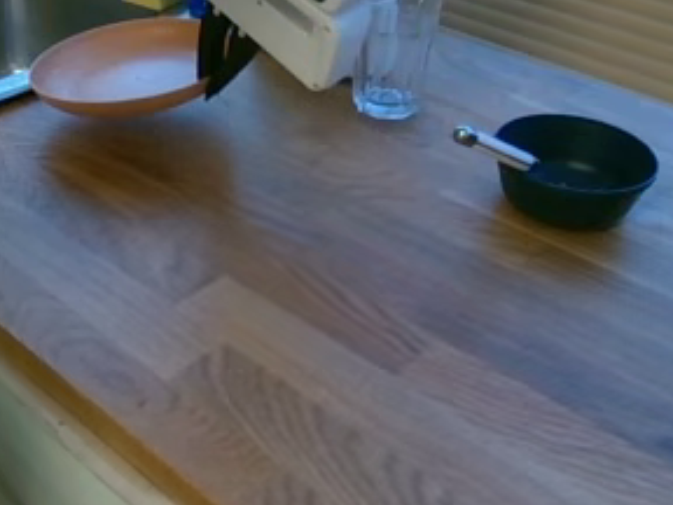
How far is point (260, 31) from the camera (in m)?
0.694
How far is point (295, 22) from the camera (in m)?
0.670
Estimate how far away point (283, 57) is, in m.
0.690
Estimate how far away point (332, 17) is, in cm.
62.5
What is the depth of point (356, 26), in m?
0.644
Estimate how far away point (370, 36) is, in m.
0.665
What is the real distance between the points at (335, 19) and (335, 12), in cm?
1.3
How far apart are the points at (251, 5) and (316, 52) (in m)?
0.064
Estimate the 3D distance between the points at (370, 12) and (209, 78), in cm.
16.9
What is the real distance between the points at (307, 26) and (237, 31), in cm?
7.6
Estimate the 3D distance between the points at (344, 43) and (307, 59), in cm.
4.3
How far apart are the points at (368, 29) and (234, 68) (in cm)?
13.0
